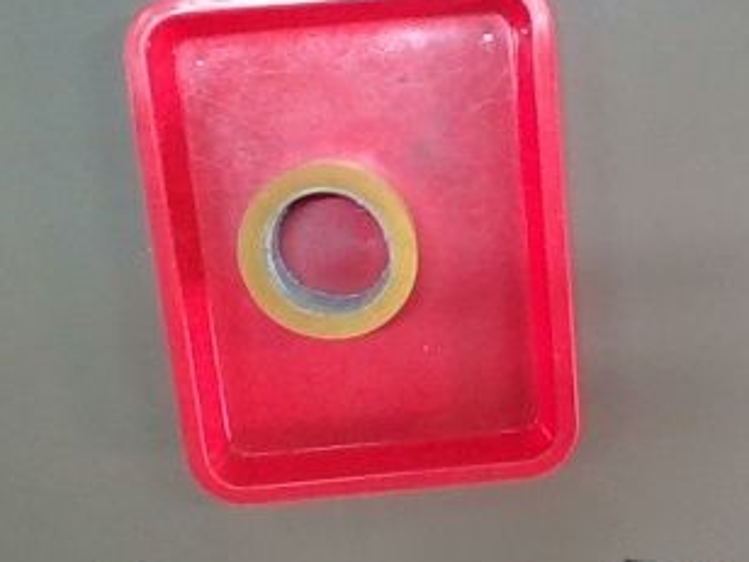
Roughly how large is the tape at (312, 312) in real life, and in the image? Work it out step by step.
Physical size ≈ 11.2 cm
Edge pixels: (328, 161), (328, 339)
Size in the image = 339 − 161 = 178 px
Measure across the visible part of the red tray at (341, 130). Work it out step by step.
Physical size ≈ 26.2 cm
Edge pixels: (157, 254), (564, 219)
Size in the image = √((564 − 157)² + (254 − 219)²) = 409 px
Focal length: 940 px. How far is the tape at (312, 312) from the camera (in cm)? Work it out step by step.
Depth = focal length × physical size ÷ size in the image = 940 × 11.2 ÷ 178 = 59.1 cm
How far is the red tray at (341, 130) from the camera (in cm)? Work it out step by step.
Depth = focal length × physical size ÷ size in the image = 940 × 26.2 ÷ 409 = 60.2 cm
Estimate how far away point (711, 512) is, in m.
0.682
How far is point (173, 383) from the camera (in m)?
0.648
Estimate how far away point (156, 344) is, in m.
0.642
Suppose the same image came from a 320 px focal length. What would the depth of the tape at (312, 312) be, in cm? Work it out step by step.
Depth = focal length × physical size ÷ size in the image = 320 × 11.2 ÷ 178 = 20.1 cm
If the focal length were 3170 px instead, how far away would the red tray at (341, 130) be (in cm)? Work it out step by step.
Depth = focal length × physical size ÷ size in the image = 3170 × 26.2 ÷ 409 = 203.1 cm
